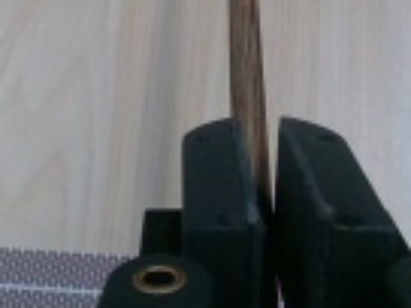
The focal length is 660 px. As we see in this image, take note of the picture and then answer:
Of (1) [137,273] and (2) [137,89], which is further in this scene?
(2) [137,89]

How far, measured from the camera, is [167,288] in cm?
7.1

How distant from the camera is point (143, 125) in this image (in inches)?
9.10

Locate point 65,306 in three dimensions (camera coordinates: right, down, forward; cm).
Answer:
(-4.3, 4.6, 20.1)

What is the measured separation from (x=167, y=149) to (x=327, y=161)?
13.8 centimetres

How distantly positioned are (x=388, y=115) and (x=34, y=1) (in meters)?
0.145

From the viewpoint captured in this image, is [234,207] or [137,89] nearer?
[234,207]

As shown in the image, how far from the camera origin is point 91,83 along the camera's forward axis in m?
0.241

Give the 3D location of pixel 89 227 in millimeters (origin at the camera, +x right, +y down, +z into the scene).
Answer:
(-38, 24, 213)

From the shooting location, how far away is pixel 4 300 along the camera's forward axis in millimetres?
203

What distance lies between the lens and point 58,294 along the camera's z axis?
0.203 metres

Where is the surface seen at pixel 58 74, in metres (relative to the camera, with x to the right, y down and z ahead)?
(-0.055, -0.030, 0.244)

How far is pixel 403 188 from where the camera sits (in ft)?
0.700

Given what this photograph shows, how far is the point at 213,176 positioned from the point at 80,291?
0.418 feet

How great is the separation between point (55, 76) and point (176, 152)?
0.057 metres

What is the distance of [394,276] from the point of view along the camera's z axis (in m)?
0.072

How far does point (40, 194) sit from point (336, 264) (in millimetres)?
160

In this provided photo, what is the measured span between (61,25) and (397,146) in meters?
0.134

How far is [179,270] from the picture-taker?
0.242 feet

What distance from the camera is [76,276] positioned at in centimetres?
20.5
